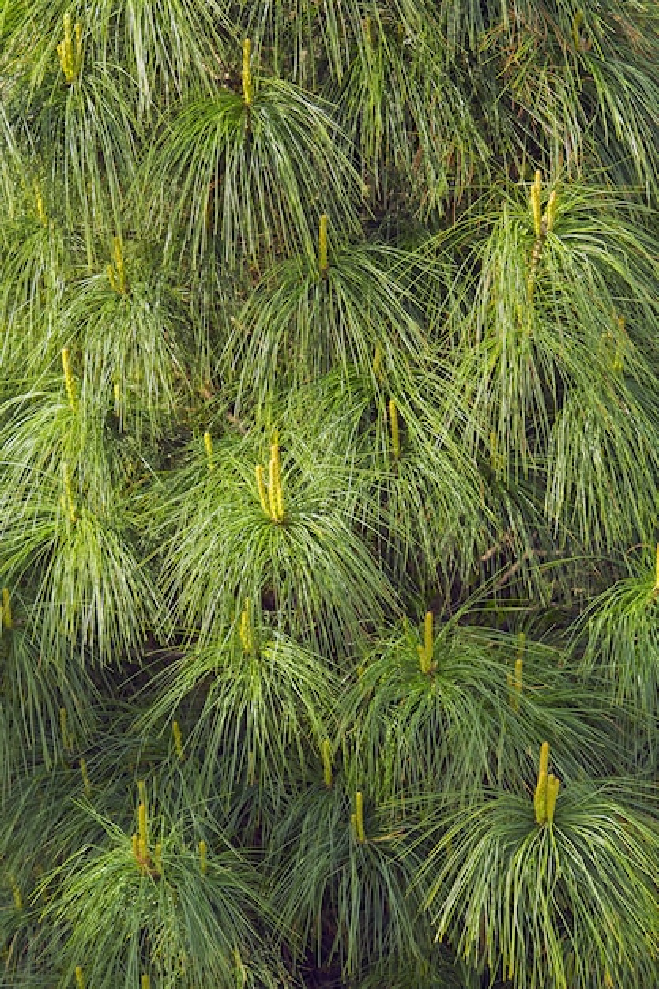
- the yellow-green pine candle at 274,481 size along longest axis: 0.10 m.
- camera-to-yellow-green pine candle at 274,481 distance: 3.03 m.
